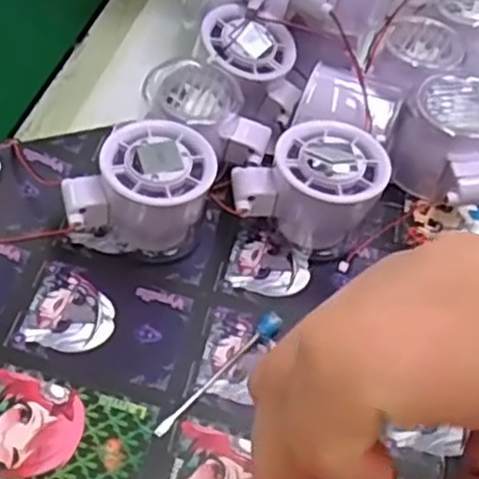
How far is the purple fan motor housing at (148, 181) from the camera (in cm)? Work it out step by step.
Opposite edges: (62, 181), (214, 181)
Real span parallel to the image plane ≈ 8.3 cm
Apparent span = 214 - 62 = 152 px
Focal length ≈ 710 px
Distance = focal length * real span / apparent span = 710 * 8.3 / 152 = 38.8 cm
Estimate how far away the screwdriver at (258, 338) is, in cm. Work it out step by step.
Opposite edges: (279, 316), (162, 437)
Real span parallel to the image plane ≈ 8.2 cm
Apparent span = sqrt((279 - 162)^2 + (437 - 316)^2) = 168 px
Distance = focal length * real span / apparent span = 710 * 8.2 / 168 = 34.7 cm
